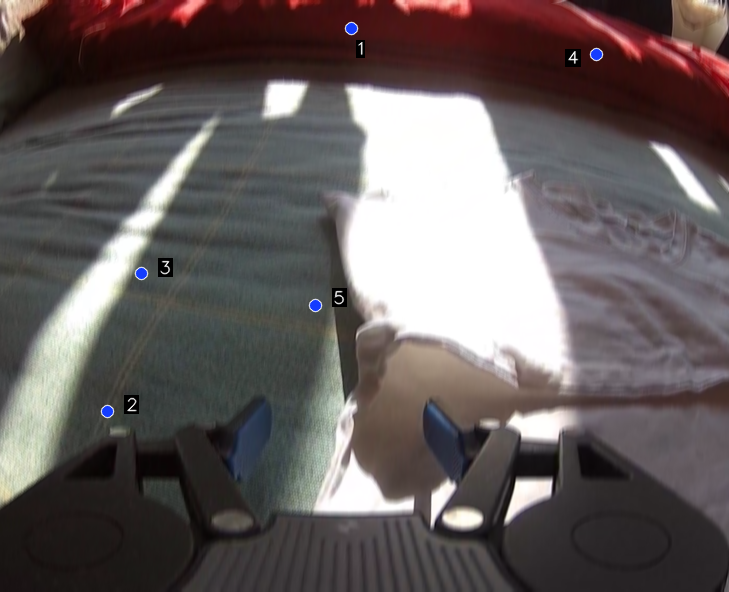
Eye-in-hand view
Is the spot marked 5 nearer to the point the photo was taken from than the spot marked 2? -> no
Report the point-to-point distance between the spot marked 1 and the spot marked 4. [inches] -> Close to 16.1in.
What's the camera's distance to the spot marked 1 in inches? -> Depth: 20.0in.
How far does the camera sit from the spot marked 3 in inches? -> Around 8.9in.
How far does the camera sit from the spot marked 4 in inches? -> That's 18.9in.
